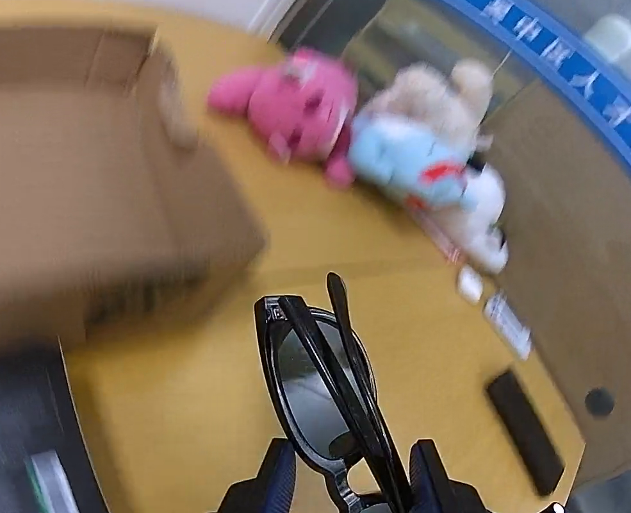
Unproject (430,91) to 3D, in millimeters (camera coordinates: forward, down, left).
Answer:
(536, -252, -160)

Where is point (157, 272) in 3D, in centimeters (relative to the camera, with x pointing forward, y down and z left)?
(17.9, 0.5, 7.6)

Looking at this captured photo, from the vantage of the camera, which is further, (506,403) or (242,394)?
(506,403)

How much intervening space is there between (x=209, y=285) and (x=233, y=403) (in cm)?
7.8

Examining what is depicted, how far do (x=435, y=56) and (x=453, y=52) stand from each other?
0.041m

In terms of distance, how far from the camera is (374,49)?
83.6 centimetres

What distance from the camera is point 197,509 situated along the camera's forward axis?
0.575 ft

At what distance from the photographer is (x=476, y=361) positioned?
444 millimetres

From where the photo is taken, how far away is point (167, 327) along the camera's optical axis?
0.238 meters

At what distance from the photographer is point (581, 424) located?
0.535 metres

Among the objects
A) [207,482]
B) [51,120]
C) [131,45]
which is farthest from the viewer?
[131,45]

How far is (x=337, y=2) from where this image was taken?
891 mm

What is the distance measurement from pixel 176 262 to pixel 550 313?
630 millimetres

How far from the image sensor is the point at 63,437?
131mm

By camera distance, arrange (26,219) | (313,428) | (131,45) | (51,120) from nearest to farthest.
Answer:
(313,428) < (26,219) < (51,120) < (131,45)

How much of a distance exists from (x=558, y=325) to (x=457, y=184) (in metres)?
0.317

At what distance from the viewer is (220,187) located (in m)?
0.274

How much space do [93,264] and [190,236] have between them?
0.150 metres

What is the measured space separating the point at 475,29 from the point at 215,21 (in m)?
0.589

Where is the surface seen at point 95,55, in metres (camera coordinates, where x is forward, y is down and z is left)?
(0.352, -0.239, 0.246)

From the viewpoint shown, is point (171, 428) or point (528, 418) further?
point (528, 418)

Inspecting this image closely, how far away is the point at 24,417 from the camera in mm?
125

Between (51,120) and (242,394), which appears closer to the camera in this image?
(242,394)
